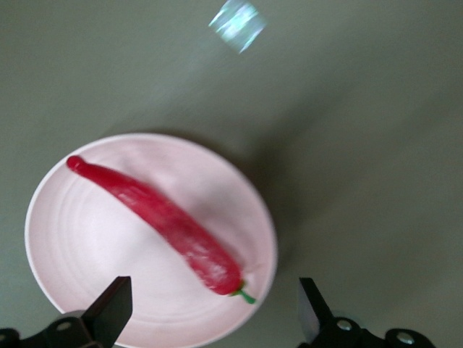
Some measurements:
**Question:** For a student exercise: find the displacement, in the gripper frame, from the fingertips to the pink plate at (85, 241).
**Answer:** Left by 11.8 centimeters, up by 0.0 centimeters and forward by 7.7 centimeters.

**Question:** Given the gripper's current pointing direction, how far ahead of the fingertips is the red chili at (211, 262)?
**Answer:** 5.5 centimeters.

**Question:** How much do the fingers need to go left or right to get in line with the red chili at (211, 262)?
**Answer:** Left by 0.7 centimeters.

